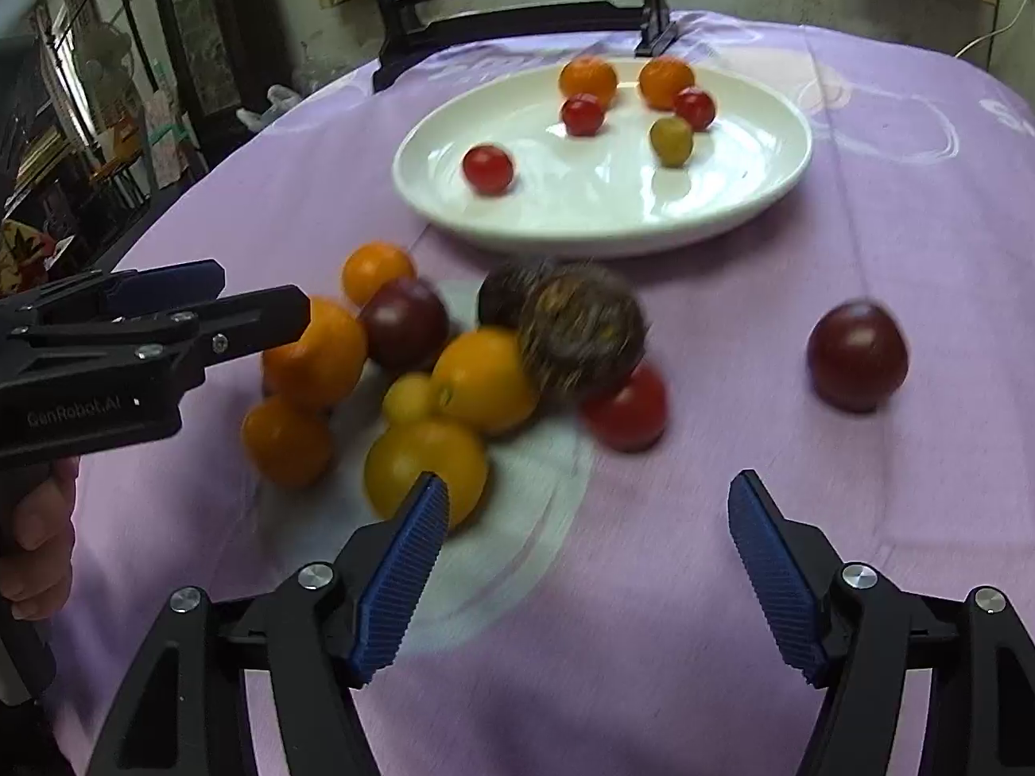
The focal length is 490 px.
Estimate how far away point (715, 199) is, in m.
0.253
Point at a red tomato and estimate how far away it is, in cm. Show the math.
Pixel: (629, 419)
Endpoints: (596, 438), (665, 391)
Span in pixels = √((665 - 596)² + (438 - 391)²) = 83 px
Actual span ≈ 2.7 cm
Depth = focal length · actual span / span in pixels = 490 · 2.7 / 83 = 15.9 cm
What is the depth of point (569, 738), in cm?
10.7
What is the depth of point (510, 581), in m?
0.143
